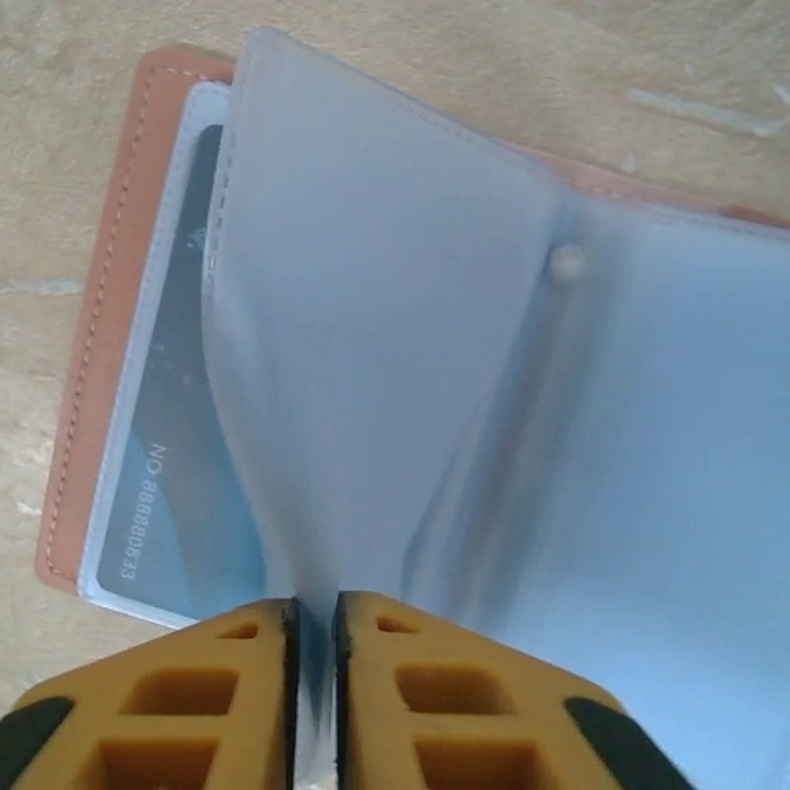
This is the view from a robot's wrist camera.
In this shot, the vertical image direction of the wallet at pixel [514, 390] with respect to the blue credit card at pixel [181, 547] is up.
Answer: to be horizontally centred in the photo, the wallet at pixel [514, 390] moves left.
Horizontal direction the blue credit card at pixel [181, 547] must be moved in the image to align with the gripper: right.
